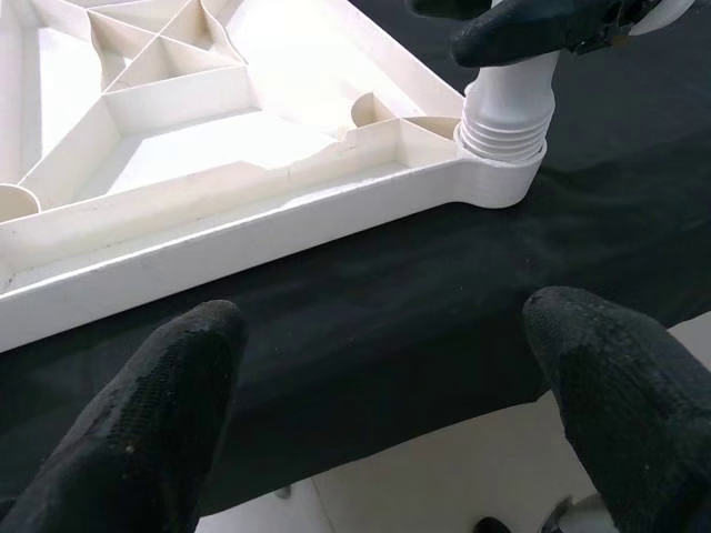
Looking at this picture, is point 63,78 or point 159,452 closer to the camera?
point 159,452

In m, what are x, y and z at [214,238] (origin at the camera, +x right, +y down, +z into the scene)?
(-0.074, -0.015, 0.228)

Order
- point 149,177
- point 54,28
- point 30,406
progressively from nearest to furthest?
point 30,406 → point 149,177 → point 54,28

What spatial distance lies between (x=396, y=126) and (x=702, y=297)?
24.7 cm

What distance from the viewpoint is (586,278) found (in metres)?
0.250

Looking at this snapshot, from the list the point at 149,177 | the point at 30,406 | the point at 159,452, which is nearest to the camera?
the point at 159,452

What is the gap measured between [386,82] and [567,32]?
0.185 meters

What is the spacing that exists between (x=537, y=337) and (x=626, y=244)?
20.7 centimetres

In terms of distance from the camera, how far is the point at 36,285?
0.208 metres

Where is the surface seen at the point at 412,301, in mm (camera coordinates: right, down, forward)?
(29, 18, 241)

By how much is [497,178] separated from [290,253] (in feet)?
0.424

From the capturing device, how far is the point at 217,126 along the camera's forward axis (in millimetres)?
331

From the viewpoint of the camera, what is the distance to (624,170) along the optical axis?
30.1 cm

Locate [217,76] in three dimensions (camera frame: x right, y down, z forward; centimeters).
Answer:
(-10.6, -14.4, 33.1)

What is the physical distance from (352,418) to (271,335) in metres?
0.068

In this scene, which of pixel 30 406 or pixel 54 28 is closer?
pixel 30 406

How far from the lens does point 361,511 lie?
830 millimetres

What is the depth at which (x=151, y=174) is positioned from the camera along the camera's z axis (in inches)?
11.63

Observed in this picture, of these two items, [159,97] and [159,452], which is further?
[159,97]

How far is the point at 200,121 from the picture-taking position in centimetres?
33.5

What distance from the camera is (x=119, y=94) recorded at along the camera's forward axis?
0.996ft

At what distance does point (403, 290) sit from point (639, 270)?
0.470 feet

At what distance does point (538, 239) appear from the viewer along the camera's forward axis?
0.868ft
